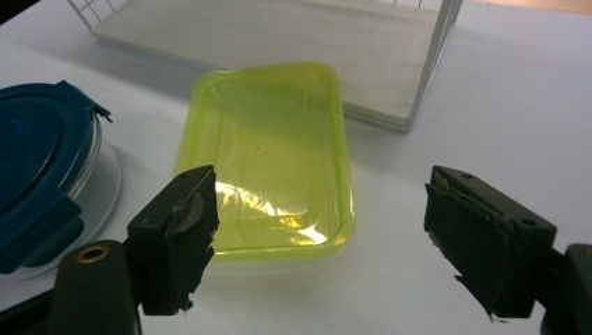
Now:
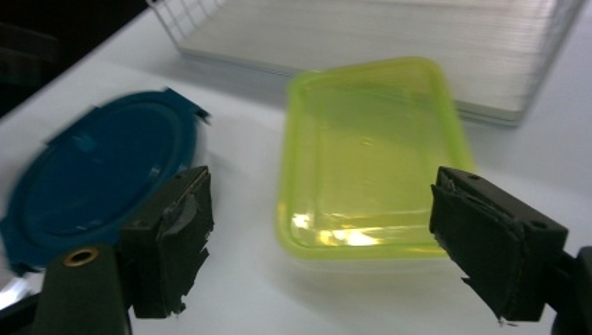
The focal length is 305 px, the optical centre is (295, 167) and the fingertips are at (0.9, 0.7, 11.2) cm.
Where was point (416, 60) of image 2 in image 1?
[319, 66]
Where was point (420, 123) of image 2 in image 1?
[315, 127]
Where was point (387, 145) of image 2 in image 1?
[282, 147]
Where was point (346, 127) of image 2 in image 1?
[246, 128]
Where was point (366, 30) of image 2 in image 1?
[284, 29]
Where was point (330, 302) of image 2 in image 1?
[227, 303]
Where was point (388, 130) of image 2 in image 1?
[285, 132]
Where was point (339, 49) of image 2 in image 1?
[256, 47]
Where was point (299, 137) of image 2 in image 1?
[197, 137]
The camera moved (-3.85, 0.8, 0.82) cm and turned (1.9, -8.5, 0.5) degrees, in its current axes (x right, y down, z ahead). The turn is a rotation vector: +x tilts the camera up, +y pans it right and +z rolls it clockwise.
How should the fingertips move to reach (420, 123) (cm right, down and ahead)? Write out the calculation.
Match in image 1: (315, 127)
Lens distortion: small
Without the rotation = (315, 127) rotated by (-1.9, 8.5, -0.5) degrees = (361, 136)
Parallax in x = 361 - 420 = -59 px
Pixels from centre = 361 - 295 = 66 px
Depth = (focal length · move right - pixels from centre · move ahead) / parallax = (305 · (-3.85) - 66 · 0.82) / (-59) = (-1174.25 - 54.12) / (-59) = -1228.37 / (-59) = 20.8 cm
Right of the camera = (x - centre x) · depth / focal length = (420 - 295) · 20.8 / 305 = 8.5 cm
Down from the camera = (y - centre y) · depth / focal length = (123 - 167) · 20.8 / 305 = -3.0 cm
Offset = (right, down, depth) - fingertips = (8.5, -3.0, 20.8) - (0.9, 0.7, 11.2) = (7.6, -3.7, 9.6) cm
If I closed now, would that point be between the fingertips? no
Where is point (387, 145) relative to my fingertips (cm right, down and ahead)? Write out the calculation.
Match in image 1: (282, 147)
Lens distortion: small
Without the rotation = (282, 147) rotated by (-1.9, 8.5, -0.5) degrees = (327, 157)
Parallax in x = 327 - 387 = -60 px
Pixels from centre = 327 - 295 = 32 px
Depth = (focal length · move right - pixels from centre · move ahead) / parallax = (305 · (-3.85) - 32 · 0.82) / (-60) = (-1174.25 - 26.24) / (-60) = -1200.49 / (-60) = 20.0 cm
Right of the camera = (x - centre x) · depth / focal length = (387 - 295) · 20.0 / 305 = 6.0 cm
Down from the camera = (y - centre y) · depth / focal length = (145 - 167) · 20.0 / 305 = -1.4 cm
Offset = (right, down, depth) - fingertips = (6.0, -1.4, 20.0) - (0.9, 0.7, 11.2) = (5.1, -2.1, 8.8) cm
If I closed now, would that point be between the fingertips? no
